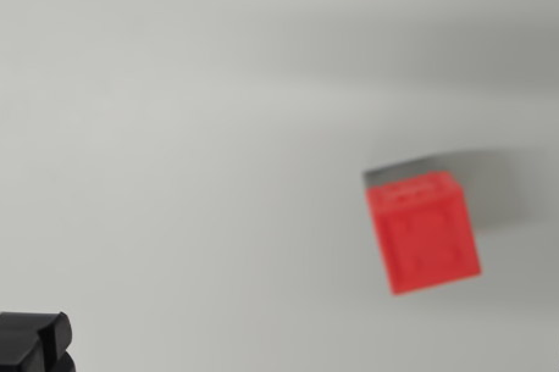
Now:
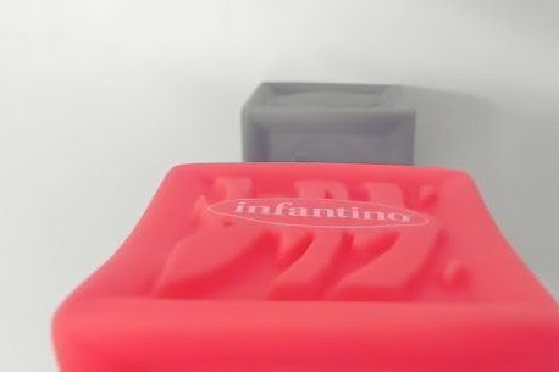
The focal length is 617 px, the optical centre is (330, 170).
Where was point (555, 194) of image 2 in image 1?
[530, 187]
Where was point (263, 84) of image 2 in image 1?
[365, 173]
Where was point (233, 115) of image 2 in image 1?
[353, 192]
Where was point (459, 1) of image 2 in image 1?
[451, 106]
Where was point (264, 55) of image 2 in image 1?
[361, 158]
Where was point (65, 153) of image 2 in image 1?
[273, 234]
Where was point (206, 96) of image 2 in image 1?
[338, 186]
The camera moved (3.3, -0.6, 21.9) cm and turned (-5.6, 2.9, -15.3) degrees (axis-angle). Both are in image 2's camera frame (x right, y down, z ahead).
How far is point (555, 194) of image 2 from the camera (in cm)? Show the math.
Match in image 1: (530, 187)
Lens distortion: small
Without the rotation = (530, 187) rotated by (5.6, -2.9, 15.3) degrees = (493, 175)
Shift in x = 493 - 555 = -62 px
Pixels from centre = 493 - 330 = 163 px
Depth = (focal length × move right - pixels from centre × move ahead) / shift = (617 × 3.3 - 163 × 21.9) / (-62) = (2036.1 - 3569.7) / (-62) = -1533.6 / (-62) = 24.7 cm
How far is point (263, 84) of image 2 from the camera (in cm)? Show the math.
Match in image 1: (365, 173)
Lens distortion: small
Without the rotation = (365, 173) rotated by (5.6, -2.9, 15.3) degrees = (340, 118)
Shift in x = 340 - 263 = 77 px
Pixels from centre = 340 - 330 = 10 px
Depth = (focal length × move right - pixels from centre × move ahead) / shift = (617 × 3.3 - 10 × 21.9) / 77 = (2036.1 - 219) / 77 = 1817.1 / 77 = 23.6 cm
